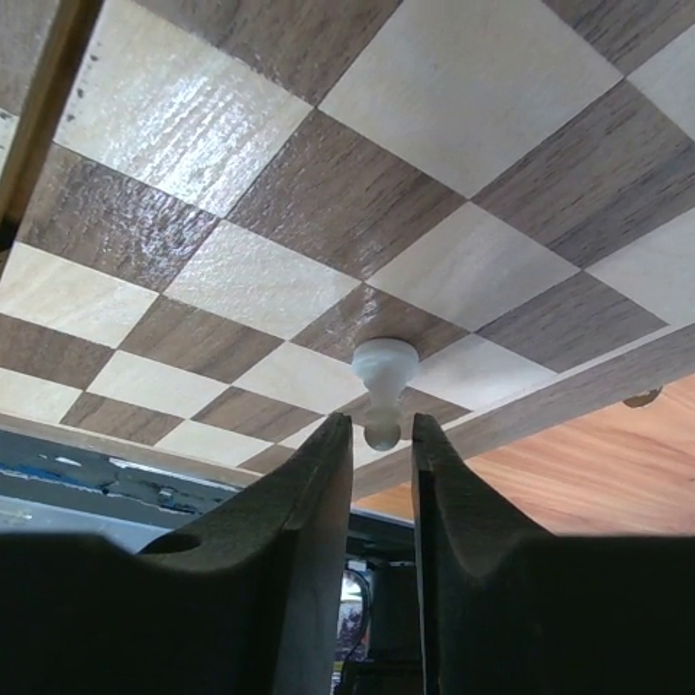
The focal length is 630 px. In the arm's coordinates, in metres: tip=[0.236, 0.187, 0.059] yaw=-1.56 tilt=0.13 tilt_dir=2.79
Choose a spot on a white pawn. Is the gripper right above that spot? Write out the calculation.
White pawn: pixel (384, 358)
Going straight down, the gripper lands at: (381, 425)
Error right in the image: about 0.000 m
Error up in the image: about 0.014 m
Image right, in the arm's axes = (cos(yaw), sin(yaw)) = (cos(-1.56), sin(-1.56)) = (0.011, -1.000)
Image up, in the arm's axes = (-sin(yaw), cos(yaw)) = (1.000, 0.011)
Move = error right * image right + error up * image up = 0.000 * (0.011, -1.000) + 0.014 * (1.000, 0.011) = (0.014, 0.000) m
Target = tip + move = (0.236, 0.187) + (0.014, 0.000) = (0.250, 0.187) m
Length of the move = sqrt(0.014^2 + 0.000^2) = 0.014 m
Lined up (within 0.02 m)? 0.014 < 0.02, so yes
